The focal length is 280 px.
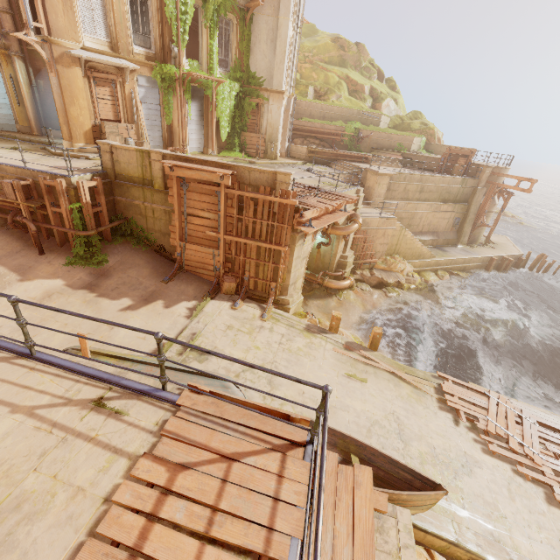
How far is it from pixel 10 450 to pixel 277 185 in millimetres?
9593

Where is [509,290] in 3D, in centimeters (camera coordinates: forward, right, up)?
(2498, 2049, -90)

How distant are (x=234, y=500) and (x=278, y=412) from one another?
106cm

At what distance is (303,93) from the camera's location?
28.0 metres

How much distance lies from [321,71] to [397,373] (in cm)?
3413

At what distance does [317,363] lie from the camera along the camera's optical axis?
10359 millimetres

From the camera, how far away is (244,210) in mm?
10852

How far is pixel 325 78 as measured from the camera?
31422mm

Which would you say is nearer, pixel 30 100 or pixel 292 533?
pixel 292 533

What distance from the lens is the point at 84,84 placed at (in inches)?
539

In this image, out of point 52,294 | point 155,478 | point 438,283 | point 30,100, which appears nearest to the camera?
point 155,478

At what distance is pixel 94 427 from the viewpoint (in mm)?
3221

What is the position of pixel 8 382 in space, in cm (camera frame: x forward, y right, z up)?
(357, -347, -131)

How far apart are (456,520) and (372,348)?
18.9 ft

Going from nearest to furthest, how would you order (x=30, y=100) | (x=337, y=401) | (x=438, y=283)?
(x=337, y=401)
(x=30, y=100)
(x=438, y=283)

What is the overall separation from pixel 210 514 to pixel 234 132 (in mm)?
22188

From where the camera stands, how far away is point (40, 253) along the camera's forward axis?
1108 cm

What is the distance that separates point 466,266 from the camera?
24.5m

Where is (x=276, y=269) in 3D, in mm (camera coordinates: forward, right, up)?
(12070, -132, 434)

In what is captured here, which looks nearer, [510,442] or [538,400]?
[510,442]

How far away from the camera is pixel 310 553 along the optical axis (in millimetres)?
2014

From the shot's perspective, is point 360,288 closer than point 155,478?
No

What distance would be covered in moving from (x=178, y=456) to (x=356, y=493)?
75.1 inches
